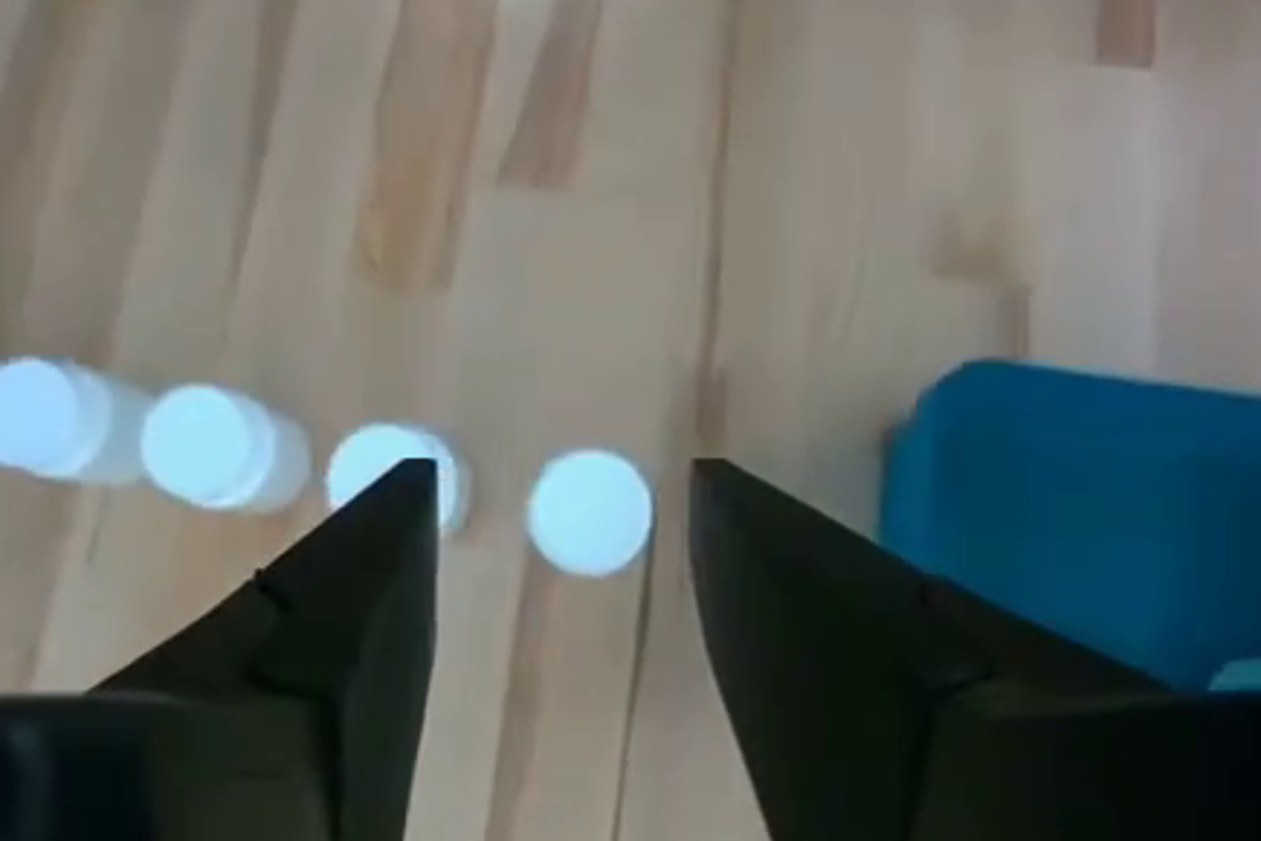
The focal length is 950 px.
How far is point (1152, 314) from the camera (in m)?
0.355
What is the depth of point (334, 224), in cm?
39.0
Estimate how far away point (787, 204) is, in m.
0.376
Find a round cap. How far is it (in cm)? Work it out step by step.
Position in the image: (592, 497)
Edges: (591, 450), (591, 575)
Apparent size = 575 - 450 = 125 px
Actual size ≈ 3.7 cm
Depth = focal length × actual size / apparent size = 950 × 3.7 / 125 = 28.1 cm
